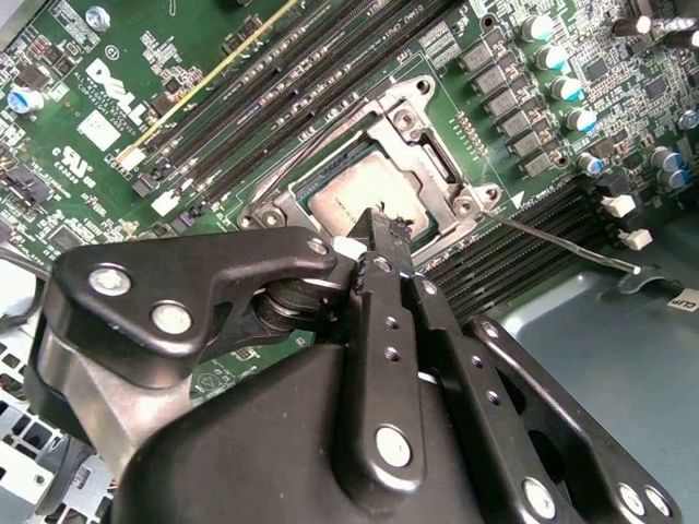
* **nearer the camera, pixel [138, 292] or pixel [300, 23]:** Pixel [138, 292]
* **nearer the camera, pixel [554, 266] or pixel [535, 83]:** Pixel [535, 83]
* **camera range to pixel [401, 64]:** 0.166 metres
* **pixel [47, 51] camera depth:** 0.161 metres
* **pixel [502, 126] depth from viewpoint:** 0.171 metres
